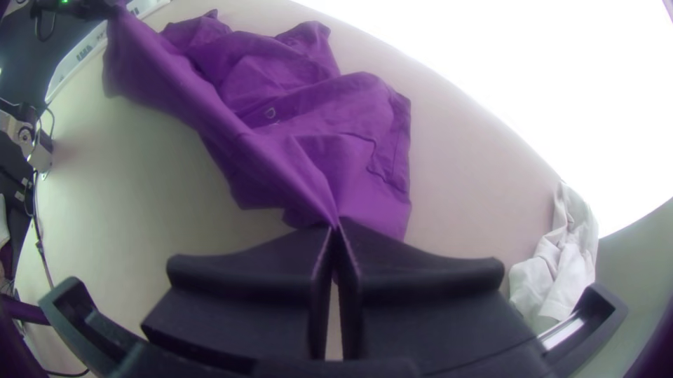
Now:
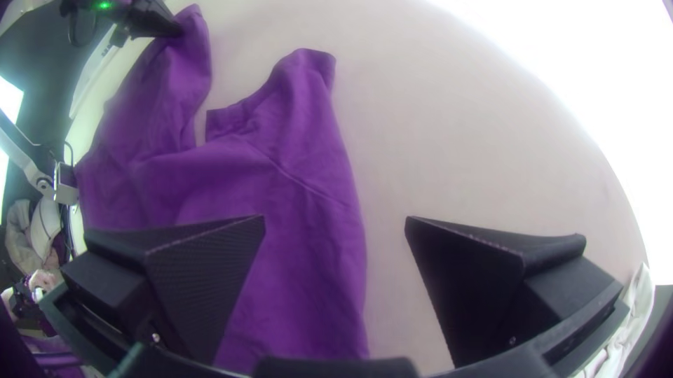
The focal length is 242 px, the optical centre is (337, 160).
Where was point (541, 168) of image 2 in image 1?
[428, 109]
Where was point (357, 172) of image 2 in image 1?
hidden
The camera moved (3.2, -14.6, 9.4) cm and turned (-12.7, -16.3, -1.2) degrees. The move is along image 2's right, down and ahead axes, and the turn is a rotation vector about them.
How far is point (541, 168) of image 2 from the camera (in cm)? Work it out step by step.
In image 1: (428, 109)
Lens distortion: too large to triangulate
Estimated depth ≈ 16.8 cm
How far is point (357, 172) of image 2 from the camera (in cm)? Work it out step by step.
In image 1: hidden, so can't triangulate
Estimated depth ≈ 19.6 cm
